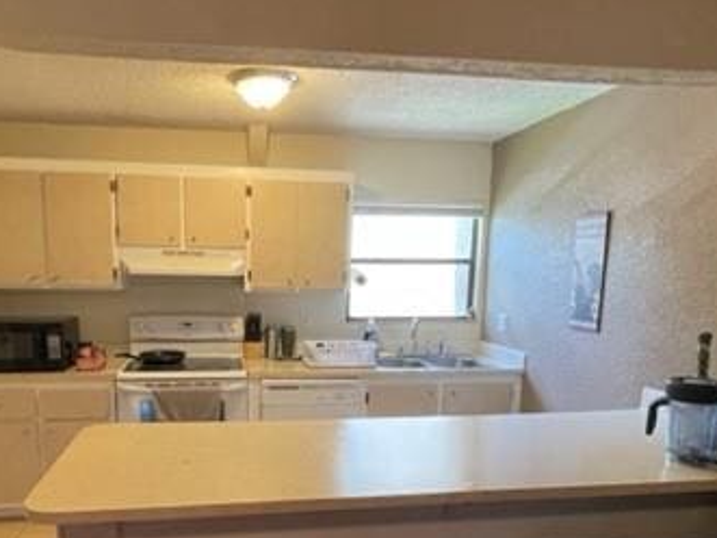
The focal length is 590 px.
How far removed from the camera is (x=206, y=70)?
9.53 feet

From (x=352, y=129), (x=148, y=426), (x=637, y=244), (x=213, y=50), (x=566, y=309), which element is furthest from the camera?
(x=352, y=129)

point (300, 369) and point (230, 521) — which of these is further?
point (300, 369)

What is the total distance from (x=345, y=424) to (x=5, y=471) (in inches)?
88.5

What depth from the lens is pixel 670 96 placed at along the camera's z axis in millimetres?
2845

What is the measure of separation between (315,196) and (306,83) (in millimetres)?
973

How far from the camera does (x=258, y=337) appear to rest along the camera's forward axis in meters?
4.17

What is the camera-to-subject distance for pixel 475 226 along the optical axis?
183 inches

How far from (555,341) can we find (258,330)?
1.96 meters

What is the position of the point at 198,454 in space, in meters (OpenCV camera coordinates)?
(-0.55, 0.64, 1.92)

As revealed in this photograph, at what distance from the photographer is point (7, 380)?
322 centimetres

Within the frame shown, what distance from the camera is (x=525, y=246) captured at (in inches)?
160

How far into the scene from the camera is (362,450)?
207cm

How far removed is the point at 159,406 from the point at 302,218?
1.54 meters

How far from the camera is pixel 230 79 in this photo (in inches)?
118

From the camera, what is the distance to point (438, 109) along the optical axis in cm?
370

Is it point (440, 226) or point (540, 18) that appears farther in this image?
point (440, 226)

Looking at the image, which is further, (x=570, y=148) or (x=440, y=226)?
(x=440, y=226)

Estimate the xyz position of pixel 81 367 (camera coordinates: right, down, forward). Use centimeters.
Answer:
(-174, 62, 350)

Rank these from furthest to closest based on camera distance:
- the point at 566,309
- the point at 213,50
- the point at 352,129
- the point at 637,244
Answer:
the point at 352,129 > the point at 566,309 > the point at 637,244 > the point at 213,50

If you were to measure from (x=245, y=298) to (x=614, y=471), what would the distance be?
9.26 ft

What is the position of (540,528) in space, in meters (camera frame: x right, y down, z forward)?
(0.62, 0.90, 2.01)

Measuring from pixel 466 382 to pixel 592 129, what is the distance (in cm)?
164
